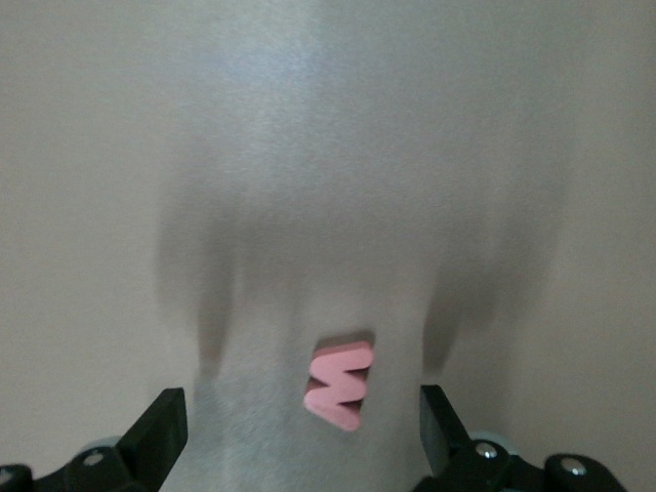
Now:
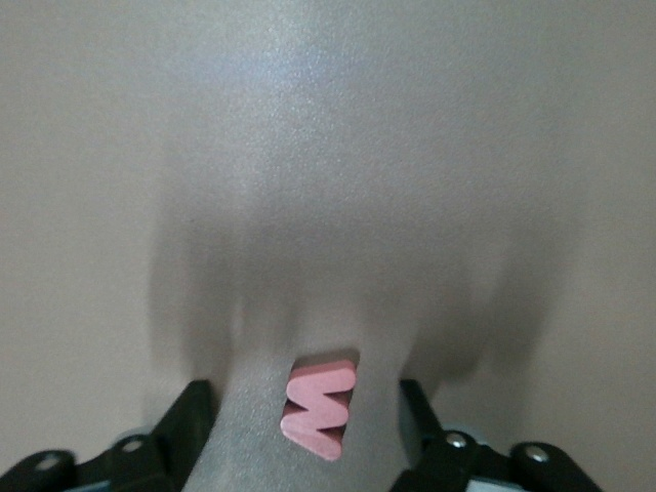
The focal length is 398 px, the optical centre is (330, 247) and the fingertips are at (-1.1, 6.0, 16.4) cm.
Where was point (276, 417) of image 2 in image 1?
[300, 393]
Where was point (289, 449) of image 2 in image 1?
[311, 422]
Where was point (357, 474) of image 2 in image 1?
[372, 443]
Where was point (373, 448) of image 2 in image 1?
[387, 420]
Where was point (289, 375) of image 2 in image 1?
[312, 355]
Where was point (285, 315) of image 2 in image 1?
[307, 301]
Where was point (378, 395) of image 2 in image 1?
[393, 372]
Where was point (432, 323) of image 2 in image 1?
[440, 307]
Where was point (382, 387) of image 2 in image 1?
[396, 366]
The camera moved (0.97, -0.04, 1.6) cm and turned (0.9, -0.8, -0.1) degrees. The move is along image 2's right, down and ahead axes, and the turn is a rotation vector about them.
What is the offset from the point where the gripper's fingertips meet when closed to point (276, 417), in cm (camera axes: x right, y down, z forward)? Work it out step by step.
In image 1: (300, 393)
Lens distortion: small
With the camera's turn undone = (300, 393) rotated by (-0.9, 0.8, 0.1) degrees = (305, 400)
Parallax in x = 305 - 276 = 29 px
Pixels from centre = 305 - 330 = -25 px
Depth = (focal length * move right - pixels from centre * move ahead) / parallax = (398 * 0.97 - (-25) * 1.6) / 29 = (386.06 - (-40)) / 29 = 426.06 / 29 = 14.7 cm
Right of the camera = (x - centre x) * depth / focal length = (276 - 330) * 14.7 / 398 = -2.0 cm
Down from the camera = (y - centre y) * depth / focal length = (417 - 247) * 14.7 / 398 = 6.3 cm
Offset = (right, down, depth) - fingertips = (-2.0, 6.3, 14.7) - (-1.1, 6.0, 16.4) = (-0.9, 0.3, -1.7) cm
Would the fingertips close on that exact spot? yes
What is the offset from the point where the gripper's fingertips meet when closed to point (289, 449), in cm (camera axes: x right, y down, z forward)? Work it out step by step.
In image 1: (311, 422)
Lens distortion: small
With the camera's turn undone = (311, 422) rotated by (-0.9, 0.8, 0.1) degrees = (316, 429)
Parallax in x = 316 - 289 = 27 px
Pixels from centre = 316 - 330 = -14 px
Depth = (focal length * move right - pixels from centre * move ahead) / parallax = (398 * 0.97 - (-14) * 1.6) / 27 = (386.06 - (-22.4)) / 27 = 408.46 / 27 = 15.1 cm
Right of the camera = (x - centre x) * depth / focal length = (289 - 330) * 15.1 / 398 = -1.6 cm
Down from the camera = (y - centre y) * depth / focal length = (449 - 247) * 15.1 / 398 = 7.7 cm
Offset = (right, down, depth) - fingertips = (-1.6, 7.7, 15.1) - (-1.1, 6.0, 16.4) = (-0.5, 1.7, -1.3) cm
Would the fingertips close on that exact spot? maybe
